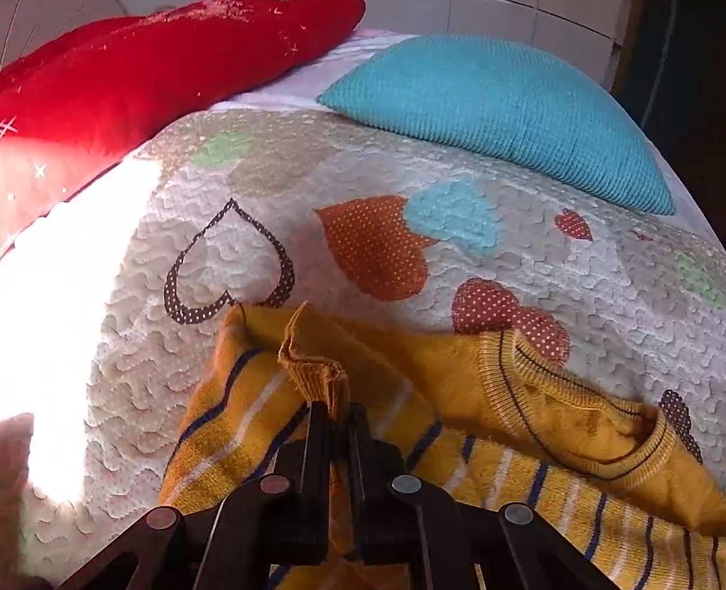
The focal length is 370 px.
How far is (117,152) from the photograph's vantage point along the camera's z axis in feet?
1.20

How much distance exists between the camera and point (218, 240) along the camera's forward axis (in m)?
0.29

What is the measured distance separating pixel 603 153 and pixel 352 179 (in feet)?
0.96

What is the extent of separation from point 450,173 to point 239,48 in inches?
16.12

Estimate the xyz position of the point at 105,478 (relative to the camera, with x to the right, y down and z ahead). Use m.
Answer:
(-0.150, 0.107, 0.155)

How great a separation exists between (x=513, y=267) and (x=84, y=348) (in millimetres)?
342

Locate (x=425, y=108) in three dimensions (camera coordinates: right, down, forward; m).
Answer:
(0.072, -0.205, 0.361)

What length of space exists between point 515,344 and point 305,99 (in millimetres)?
481

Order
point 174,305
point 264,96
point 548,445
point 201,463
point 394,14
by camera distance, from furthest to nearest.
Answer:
point 394,14
point 264,96
point 174,305
point 548,445
point 201,463

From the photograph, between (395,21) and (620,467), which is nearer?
(620,467)

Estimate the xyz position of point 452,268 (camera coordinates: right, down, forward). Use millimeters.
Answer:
(69, -21, 279)

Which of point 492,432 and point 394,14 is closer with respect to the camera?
point 492,432

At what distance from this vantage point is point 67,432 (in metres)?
0.17

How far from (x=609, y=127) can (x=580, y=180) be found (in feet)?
0.27

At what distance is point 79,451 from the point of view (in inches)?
6.40

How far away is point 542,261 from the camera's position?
0.29 meters

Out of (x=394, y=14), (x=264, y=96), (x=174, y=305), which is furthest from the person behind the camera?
(x=394, y=14)

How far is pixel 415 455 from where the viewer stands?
16.4 cm

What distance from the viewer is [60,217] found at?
0.995 ft

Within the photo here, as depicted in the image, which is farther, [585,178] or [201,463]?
[585,178]

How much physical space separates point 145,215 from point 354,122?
0.877 feet

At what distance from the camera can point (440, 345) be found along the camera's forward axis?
0.722 ft

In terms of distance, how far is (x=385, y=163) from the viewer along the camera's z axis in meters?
0.36
